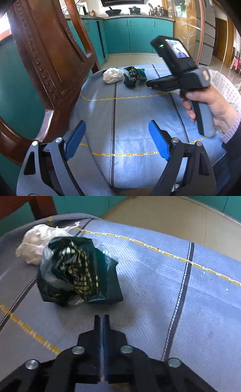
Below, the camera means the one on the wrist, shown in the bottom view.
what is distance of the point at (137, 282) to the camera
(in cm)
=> about 16.2 cm
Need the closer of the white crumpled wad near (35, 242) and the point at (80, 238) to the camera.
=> the point at (80, 238)
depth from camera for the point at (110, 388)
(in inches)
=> about 4.2 in
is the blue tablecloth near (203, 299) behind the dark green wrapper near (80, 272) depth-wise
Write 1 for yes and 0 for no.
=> 1
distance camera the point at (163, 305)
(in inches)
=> about 5.8 in
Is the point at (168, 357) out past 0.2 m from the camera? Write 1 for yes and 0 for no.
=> 0
